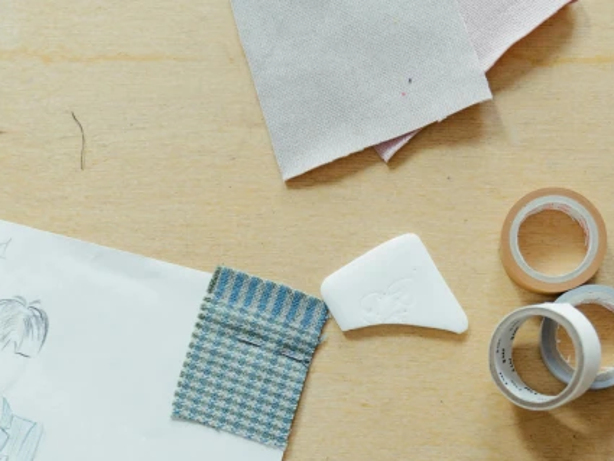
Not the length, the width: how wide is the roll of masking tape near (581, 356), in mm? 40 millimeters.
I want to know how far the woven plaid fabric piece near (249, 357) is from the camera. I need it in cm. 51.2 centimeters.
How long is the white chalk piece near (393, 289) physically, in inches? 2.0 inches.
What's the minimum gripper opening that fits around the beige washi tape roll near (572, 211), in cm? 4.1 centimeters.
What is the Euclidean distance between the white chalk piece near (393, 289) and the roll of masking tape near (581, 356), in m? 0.078 meters.
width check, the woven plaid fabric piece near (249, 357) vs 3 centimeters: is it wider Yes.
